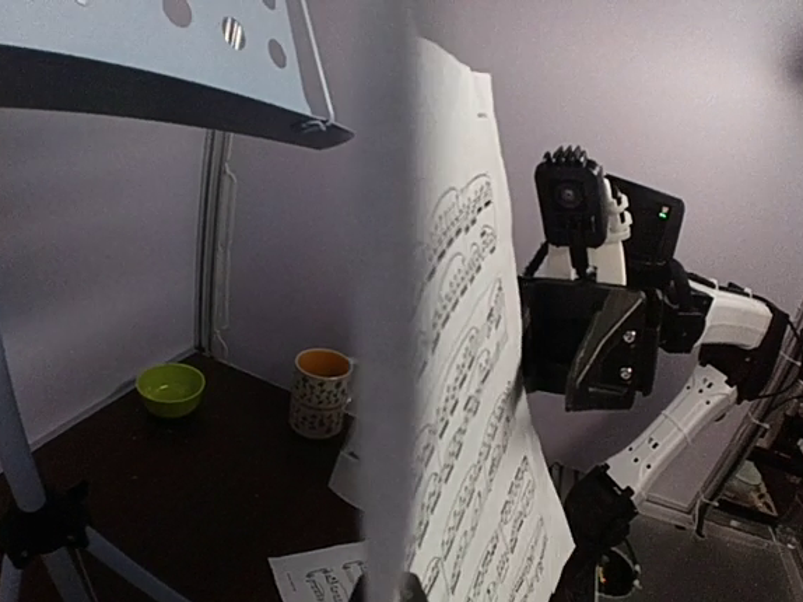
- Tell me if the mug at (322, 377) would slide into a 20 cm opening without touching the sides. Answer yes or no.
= yes
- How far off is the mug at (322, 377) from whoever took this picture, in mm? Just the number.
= 740
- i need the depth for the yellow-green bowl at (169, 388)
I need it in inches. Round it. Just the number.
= 29
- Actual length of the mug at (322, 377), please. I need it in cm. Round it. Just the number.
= 14
